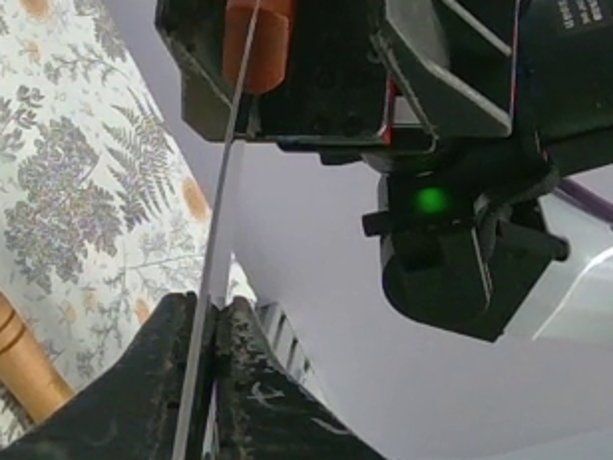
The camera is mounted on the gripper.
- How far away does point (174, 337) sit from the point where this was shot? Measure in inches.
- Close to 5 in.
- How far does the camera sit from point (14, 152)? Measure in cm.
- 53 cm from the camera.
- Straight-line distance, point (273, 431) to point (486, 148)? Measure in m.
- About 0.28 m.
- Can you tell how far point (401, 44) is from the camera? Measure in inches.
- Approximately 7 in.
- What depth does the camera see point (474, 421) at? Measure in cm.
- It's about 92 cm away.
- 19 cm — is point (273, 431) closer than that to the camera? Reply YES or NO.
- YES
